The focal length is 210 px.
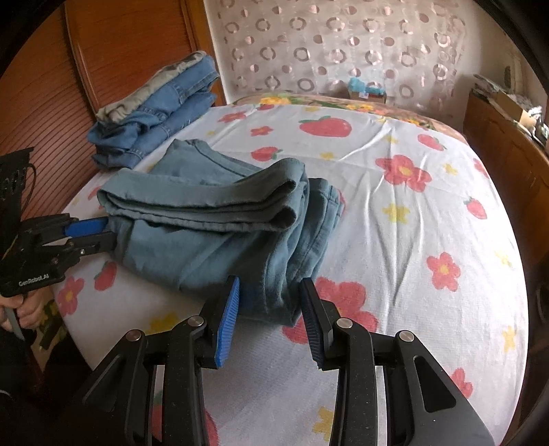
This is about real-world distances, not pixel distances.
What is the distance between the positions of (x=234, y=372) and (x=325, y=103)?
1.298 m

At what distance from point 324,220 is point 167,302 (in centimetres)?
12.6

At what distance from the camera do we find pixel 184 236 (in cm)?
14.9

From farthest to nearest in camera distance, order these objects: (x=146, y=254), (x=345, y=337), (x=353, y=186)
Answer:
(x=353, y=186)
(x=146, y=254)
(x=345, y=337)

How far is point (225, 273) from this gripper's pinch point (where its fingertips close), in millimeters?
29

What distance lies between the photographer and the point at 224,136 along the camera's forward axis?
296 millimetres

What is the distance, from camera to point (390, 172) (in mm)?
194

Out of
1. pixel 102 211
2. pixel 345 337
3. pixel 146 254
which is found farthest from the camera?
pixel 102 211

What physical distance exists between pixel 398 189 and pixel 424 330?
5.27 inches

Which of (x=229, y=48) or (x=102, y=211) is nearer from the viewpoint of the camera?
(x=102, y=211)

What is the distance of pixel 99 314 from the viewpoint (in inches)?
5.09

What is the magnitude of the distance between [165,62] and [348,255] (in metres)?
1.199

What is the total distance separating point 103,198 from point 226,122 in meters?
0.251

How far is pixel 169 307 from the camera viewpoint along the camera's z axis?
0.132m

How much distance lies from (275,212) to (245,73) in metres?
2.234

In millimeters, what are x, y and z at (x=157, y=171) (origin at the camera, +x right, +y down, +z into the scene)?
(-132, -67, 219)

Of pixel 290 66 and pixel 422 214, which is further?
pixel 290 66

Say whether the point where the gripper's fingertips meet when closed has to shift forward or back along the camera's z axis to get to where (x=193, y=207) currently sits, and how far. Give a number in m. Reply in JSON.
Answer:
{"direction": "forward", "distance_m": 0.024}

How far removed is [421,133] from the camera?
9.75 inches

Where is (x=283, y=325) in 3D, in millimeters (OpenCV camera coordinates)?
(8, 56, 113)

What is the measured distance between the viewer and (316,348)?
7.1 centimetres

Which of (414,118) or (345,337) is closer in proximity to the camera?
(345,337)

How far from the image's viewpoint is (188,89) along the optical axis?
314mm

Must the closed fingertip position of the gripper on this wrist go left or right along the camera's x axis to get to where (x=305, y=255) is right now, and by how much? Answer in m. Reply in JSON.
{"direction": "right", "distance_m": 0.022}

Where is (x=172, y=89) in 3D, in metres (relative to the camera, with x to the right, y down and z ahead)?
(-0.173, -0.247, 0.289)

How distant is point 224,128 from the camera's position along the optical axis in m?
0.316

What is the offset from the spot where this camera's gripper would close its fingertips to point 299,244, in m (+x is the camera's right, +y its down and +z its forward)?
(0.018, -0.026, 0.005)
